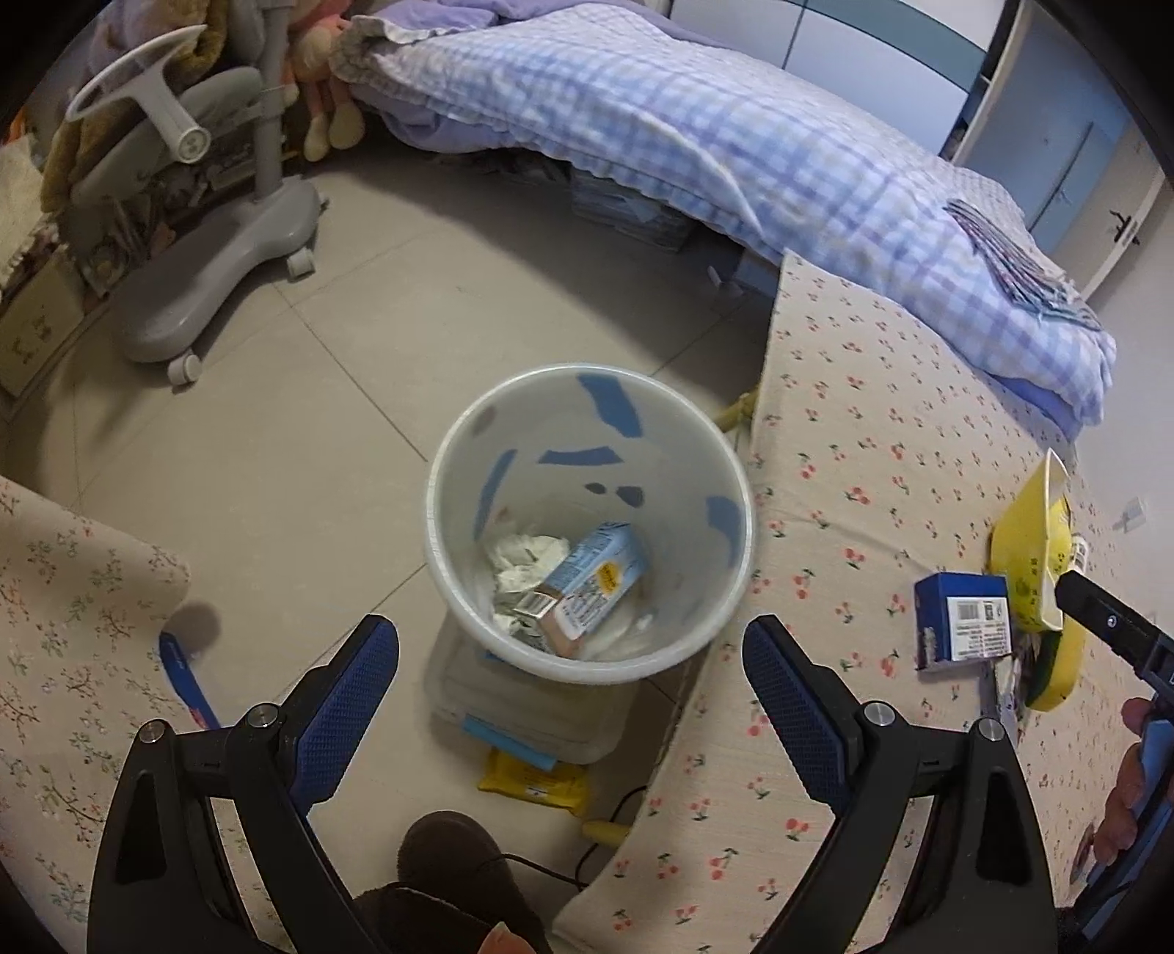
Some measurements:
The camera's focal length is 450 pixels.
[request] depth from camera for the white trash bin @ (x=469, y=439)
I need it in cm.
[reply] 25.3 cm
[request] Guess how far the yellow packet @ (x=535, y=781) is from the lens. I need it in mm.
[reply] 398 mm
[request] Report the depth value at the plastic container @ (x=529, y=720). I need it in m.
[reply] 0.347 m
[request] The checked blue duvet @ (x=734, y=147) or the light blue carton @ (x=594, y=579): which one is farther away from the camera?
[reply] the checked blue duvet
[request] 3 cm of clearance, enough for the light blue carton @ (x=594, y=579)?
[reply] no
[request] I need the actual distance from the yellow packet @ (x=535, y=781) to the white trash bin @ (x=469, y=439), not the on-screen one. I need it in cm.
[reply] 35.8 cm
